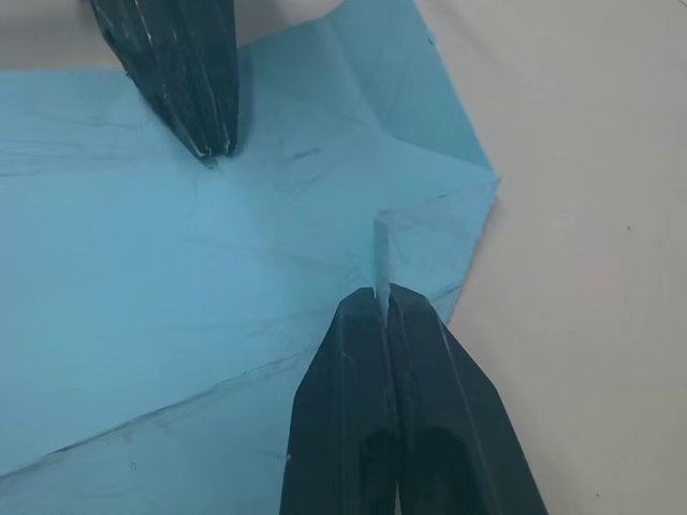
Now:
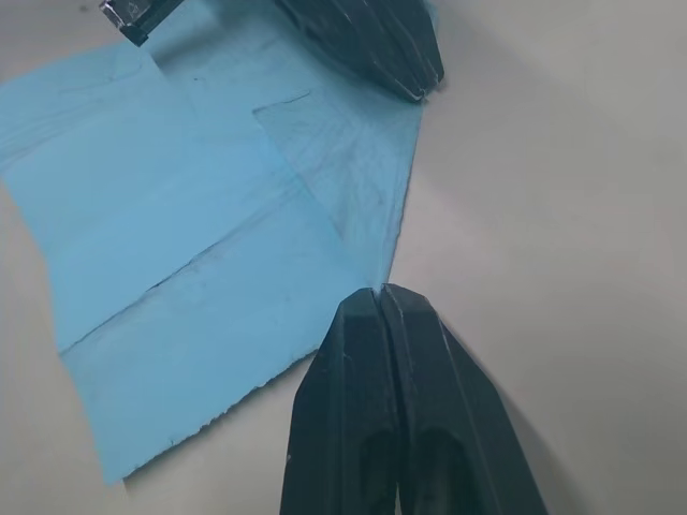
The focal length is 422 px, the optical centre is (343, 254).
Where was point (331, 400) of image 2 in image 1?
on the gripper
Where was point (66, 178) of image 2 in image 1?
out of view
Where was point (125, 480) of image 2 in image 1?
out of view
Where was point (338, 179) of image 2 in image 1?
hidden
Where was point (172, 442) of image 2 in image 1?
out of view
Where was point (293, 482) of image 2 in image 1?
on the gripper
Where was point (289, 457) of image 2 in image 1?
on the gripper
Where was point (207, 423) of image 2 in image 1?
out of view
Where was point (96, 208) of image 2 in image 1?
out of view
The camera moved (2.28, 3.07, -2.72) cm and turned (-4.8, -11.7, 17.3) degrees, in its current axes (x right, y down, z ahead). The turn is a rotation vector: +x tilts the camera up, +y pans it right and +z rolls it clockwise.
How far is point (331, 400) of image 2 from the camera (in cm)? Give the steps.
Match in image 1: it moves with the camera, so can't triangulate
Depth ≈ 6.3 cm
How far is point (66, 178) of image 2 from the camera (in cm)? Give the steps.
Match in image 1: out of view, so can't triangulate
Depth ≈ 13.2 cm
